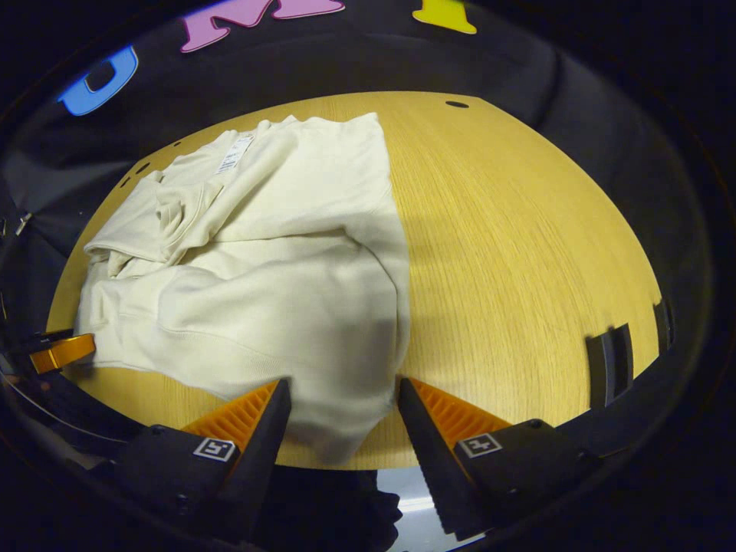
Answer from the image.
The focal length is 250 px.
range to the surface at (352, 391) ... 137 millimeters.
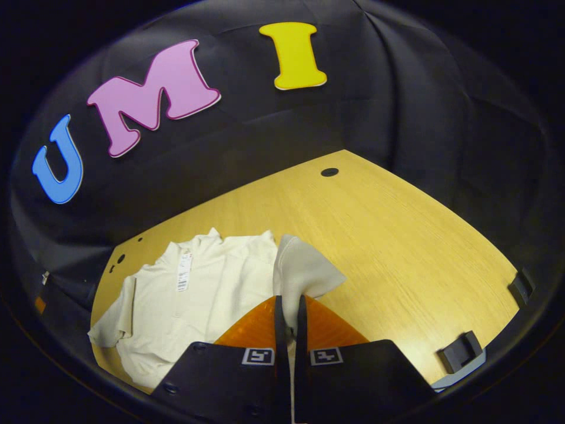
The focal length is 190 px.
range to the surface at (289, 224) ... 412 millimeters.
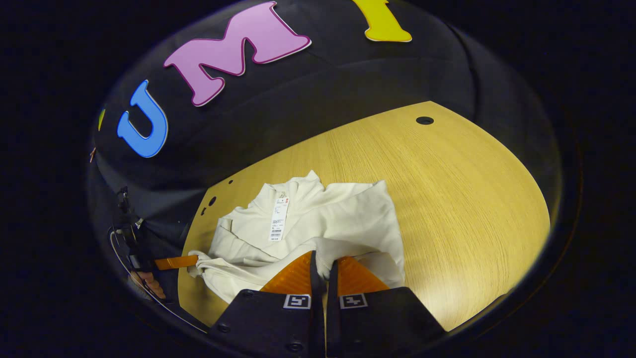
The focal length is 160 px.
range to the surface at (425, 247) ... 175 millimeters.
